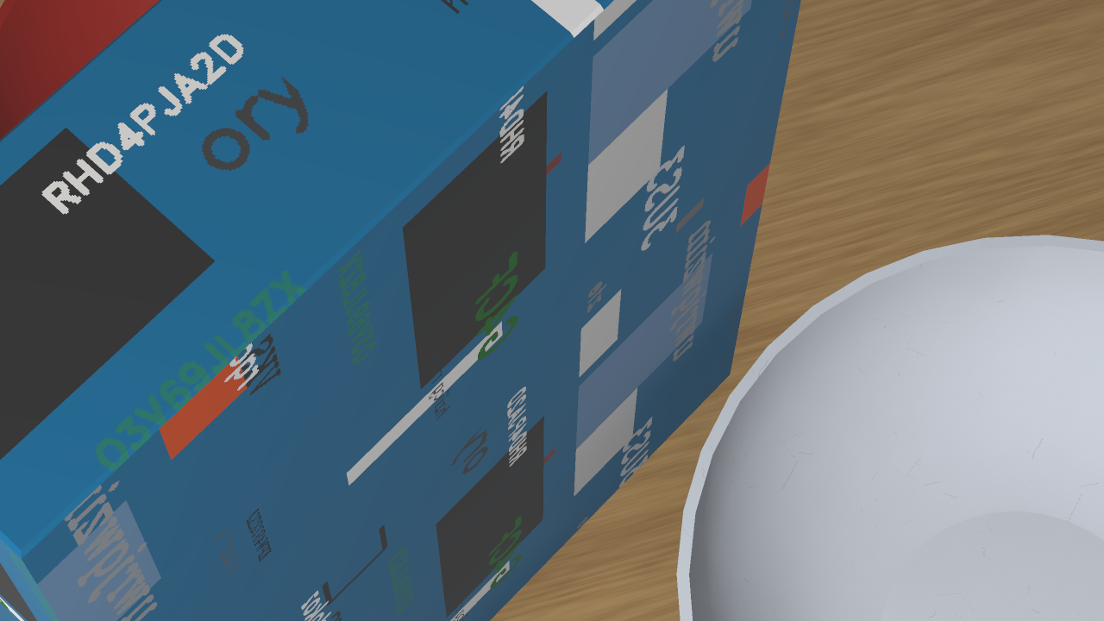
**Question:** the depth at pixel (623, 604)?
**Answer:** 26.6 in

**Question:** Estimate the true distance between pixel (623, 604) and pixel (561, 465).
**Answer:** 2.8 in

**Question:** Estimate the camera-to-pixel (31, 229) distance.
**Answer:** 16.2 in

